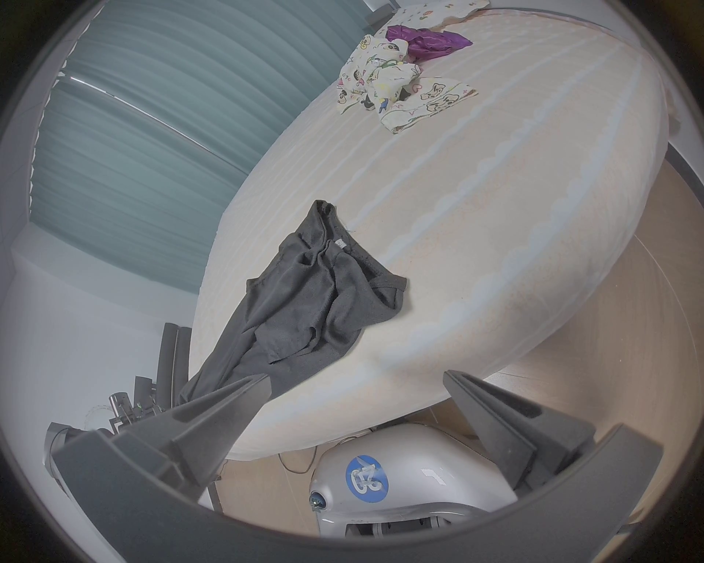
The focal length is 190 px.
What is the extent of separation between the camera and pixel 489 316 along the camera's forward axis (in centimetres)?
11.3

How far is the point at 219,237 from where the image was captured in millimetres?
890

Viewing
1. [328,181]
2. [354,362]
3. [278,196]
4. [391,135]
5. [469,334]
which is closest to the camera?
[469,334]

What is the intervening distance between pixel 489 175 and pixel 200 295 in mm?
1071

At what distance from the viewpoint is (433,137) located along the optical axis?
186 mm

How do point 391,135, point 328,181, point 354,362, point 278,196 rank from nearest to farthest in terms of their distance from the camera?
point 354,362
point 391,135
point 328,181
point 278,196

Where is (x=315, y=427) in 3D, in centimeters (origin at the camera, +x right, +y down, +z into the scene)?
(-4.2, 16.7, 18.3)

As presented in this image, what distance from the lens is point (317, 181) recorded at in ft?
1.074

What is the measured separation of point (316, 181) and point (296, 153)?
279mm

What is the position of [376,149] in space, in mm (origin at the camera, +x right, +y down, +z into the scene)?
(38, -198, 248)

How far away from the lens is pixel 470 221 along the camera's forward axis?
13.2 cm

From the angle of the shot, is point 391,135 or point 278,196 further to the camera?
point 278,196

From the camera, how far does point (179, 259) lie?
1.594 m

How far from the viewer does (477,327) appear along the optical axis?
0.116 metres

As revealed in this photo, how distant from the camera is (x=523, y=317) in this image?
10.5 centimetres

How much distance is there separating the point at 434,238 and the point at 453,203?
0.037 meters

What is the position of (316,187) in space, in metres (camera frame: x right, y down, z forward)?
(-0.063, -0.171, 0.320)

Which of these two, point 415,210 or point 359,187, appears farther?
point 359,187

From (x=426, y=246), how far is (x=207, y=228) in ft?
6.807

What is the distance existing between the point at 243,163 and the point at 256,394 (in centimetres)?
178.0

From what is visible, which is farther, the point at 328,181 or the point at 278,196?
the point at 278,196

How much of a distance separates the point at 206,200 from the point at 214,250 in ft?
2.947

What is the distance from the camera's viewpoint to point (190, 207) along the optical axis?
1320 millimetres
